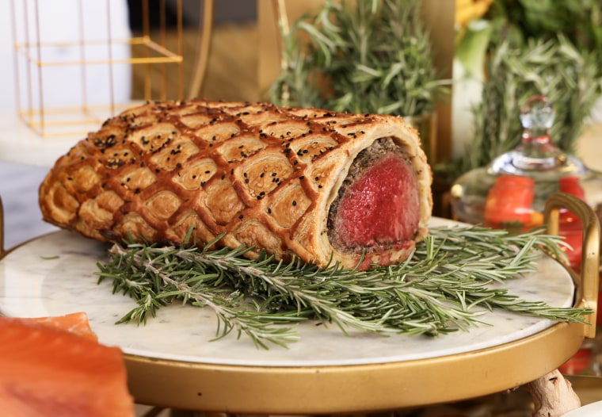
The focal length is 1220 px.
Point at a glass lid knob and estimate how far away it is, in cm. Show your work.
Position in the image: (537, 115)
Endpoints: (537, 135), (538, 96)
Apparent span = √((538 − 537)² + (135 − 96)²) = 39 px
Physical span ≈ 2.8 cm
Distance from the camera = focal length × physical span / apparent span = 1220 × 2.8 / 39 = 87.6 cm
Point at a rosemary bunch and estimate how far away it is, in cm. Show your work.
Position in the image: (335, 289)
Endpoints: (113, 289), (584, 309)
Apparent span = √((584 − 113)² + (309 − 289)²) = 471 px
Physical span ≈ 26.0 cm
Distance from the camera = focal length × physical span / apparent span = 1220 × 26.0 / 471 = 67.3 cm
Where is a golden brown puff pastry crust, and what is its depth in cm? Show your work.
Position in the image: (223, 176)
Endpoints: (43, 182), (429, 173)
Apparent span = √((429 − 43)² + (182 − 173)²) = 386 px
Physical span ≈ 23.2 cm
Distance from the camera = focal length × physical span / apparent span = 1220 × 23.2 / 386 = 73.3 cm
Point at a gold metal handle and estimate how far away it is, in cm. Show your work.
Position in the image: (587, 250)
Endpoints: (565, 193), (595, 335)
Apparent span = √((595 − 565)² + (335 − 193)²) = 145 px
Physical span ≈ 8.3 cm
Distance from the camera = focal length × physical span / apparent span = 1220 × 8.3 / 145 = 69.8 cm
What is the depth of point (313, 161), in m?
0.686
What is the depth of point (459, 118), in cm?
118.3
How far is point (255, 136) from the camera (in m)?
0.725
